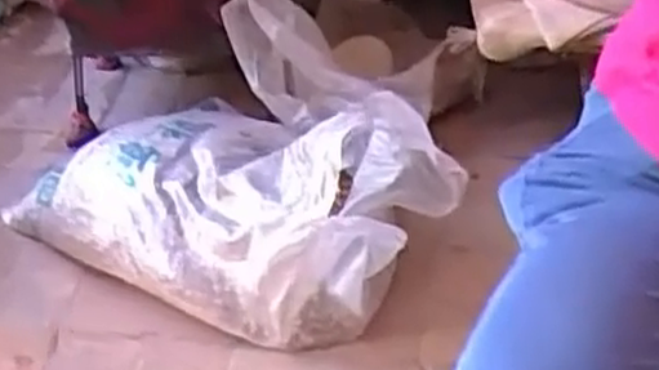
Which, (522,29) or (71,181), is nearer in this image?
(71,181)

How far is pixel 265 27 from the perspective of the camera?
4.459 feet

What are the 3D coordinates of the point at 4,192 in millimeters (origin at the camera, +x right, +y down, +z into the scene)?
(-486, 11, 1473)

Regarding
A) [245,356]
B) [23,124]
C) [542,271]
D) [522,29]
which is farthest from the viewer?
[23,124]

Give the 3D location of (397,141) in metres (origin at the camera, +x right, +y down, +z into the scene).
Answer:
(0.084, -0.054, 1.227)

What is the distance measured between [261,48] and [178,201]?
10.45 inches

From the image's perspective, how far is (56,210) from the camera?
1.299m

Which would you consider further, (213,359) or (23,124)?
(23,124)

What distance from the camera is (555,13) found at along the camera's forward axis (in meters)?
1.408

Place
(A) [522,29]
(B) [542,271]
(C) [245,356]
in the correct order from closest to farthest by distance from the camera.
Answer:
(B) [542,271] < (C) [245,356] < (A) [522,29]

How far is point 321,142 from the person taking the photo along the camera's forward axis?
44.12 inches

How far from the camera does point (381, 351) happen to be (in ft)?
4.025

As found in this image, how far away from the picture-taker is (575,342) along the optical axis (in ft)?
2.188

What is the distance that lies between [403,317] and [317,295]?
130 millimetres

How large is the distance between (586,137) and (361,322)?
49.4 centimetres

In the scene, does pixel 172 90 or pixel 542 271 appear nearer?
pixel 542 271

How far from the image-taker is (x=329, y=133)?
1112 millimetres

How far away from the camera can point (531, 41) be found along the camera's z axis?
143.3 cm

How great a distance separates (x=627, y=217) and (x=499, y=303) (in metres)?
0.120

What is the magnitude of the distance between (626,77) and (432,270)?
0.501 metres

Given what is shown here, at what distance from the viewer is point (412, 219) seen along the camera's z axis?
1281 millimetres

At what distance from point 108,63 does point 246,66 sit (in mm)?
411

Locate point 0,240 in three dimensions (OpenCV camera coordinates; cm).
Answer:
(-46.5, 7.8, 139.1)
